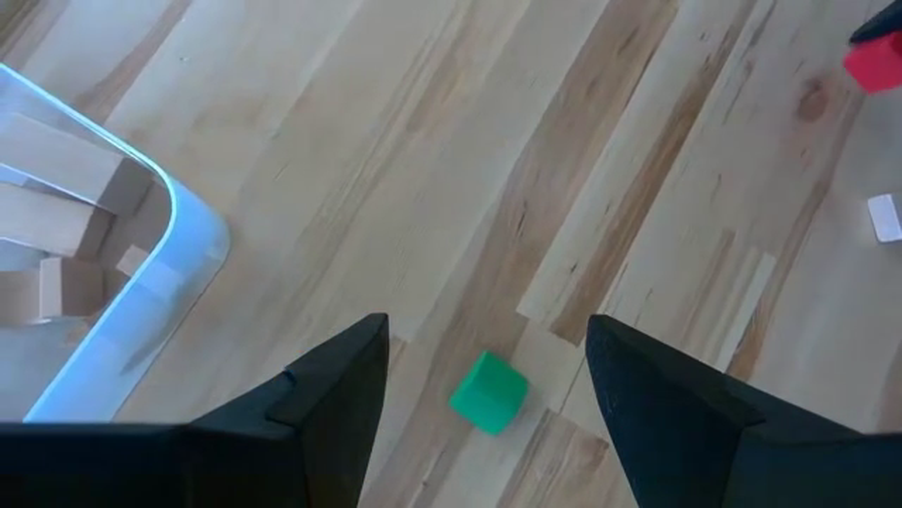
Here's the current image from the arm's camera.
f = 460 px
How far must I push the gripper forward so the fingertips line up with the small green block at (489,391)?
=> Looks like 116 mm.
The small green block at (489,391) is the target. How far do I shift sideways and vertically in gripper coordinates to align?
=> Move the gripper 9 mm to the right and 100 mm down.
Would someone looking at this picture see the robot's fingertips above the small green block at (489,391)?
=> Yes.
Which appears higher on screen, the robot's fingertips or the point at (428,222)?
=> In the image, the point at (428,222) appears higher than the robot's fingertips.
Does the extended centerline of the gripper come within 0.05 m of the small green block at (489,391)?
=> no
